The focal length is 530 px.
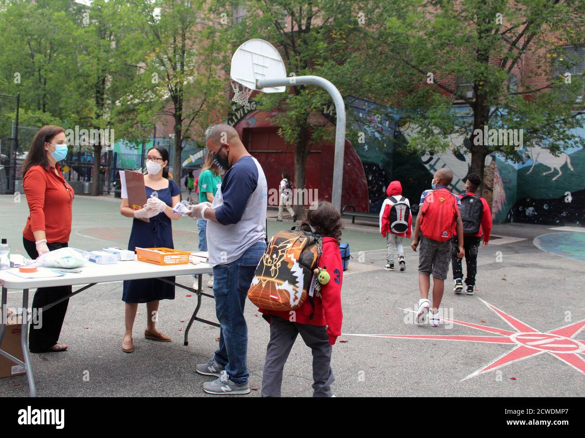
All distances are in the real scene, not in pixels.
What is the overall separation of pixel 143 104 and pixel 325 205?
23639 millimetres

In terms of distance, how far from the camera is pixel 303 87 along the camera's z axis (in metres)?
19.7

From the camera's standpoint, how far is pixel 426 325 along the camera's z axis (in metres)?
6.68

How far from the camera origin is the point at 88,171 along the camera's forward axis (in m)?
33.4

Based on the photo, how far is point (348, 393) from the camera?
4331 mm

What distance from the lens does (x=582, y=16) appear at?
1501 centimetres

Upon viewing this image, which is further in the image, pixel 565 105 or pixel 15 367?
pixel 565 105

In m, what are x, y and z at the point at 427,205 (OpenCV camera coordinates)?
(1.68, -0.17, 6.61)

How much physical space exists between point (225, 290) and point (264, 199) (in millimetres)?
756

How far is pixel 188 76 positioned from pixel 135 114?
5088mm

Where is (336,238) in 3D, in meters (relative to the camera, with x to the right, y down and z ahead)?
(0.30, 0.14, 3.67)

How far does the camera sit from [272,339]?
371 centimetres

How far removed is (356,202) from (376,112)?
5932mm

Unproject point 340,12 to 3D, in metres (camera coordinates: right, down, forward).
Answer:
(1.65, -7.10, 18.30)

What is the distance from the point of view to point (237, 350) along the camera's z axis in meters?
4.13

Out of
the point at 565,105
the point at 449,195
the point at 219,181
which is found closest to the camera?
the point at 449,195

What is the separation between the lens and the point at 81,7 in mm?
30781

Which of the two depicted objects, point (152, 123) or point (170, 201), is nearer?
point (170, 201)

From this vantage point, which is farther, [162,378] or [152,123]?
[152,123]

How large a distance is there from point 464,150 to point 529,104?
4.37 metres

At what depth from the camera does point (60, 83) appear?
2867 centimetres

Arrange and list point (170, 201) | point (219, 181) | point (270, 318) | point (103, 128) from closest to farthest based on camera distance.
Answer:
point (270, 318) < point (170, 201) < point (219, 181) < point (103, 128)

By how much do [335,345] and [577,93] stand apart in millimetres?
12829
